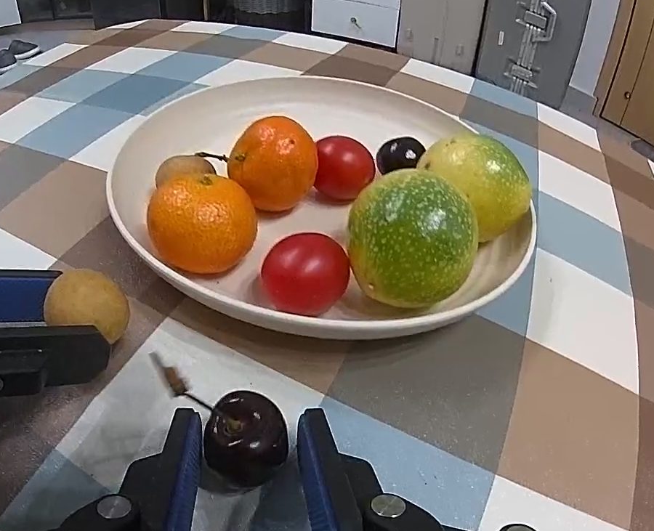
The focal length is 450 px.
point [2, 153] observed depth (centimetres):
25.8
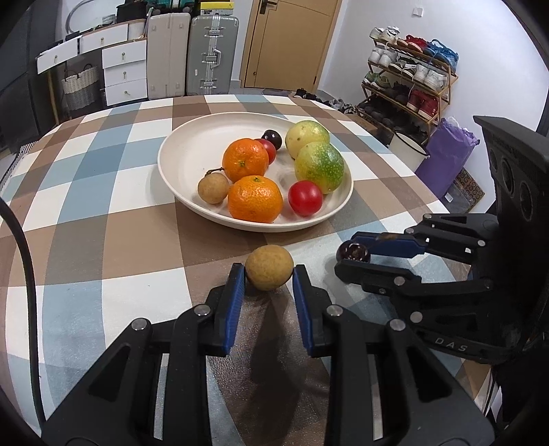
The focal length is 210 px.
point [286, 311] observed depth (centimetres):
15.3
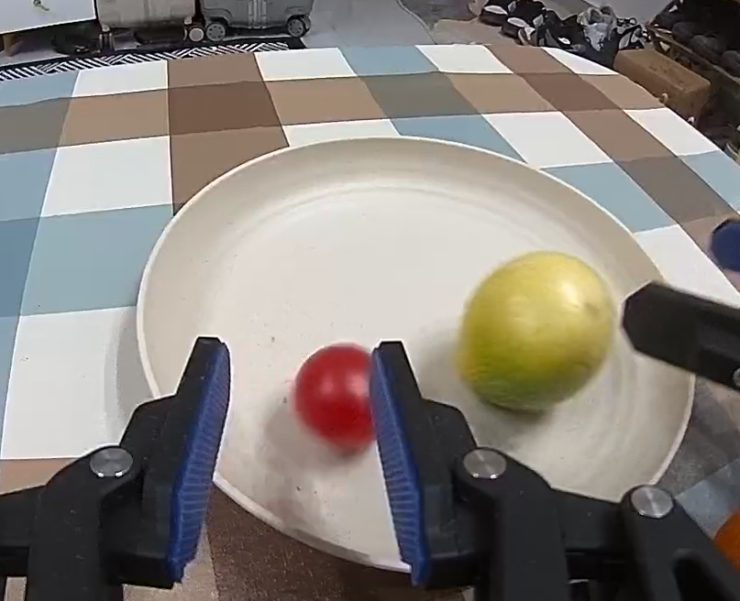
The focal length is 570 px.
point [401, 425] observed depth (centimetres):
9.3
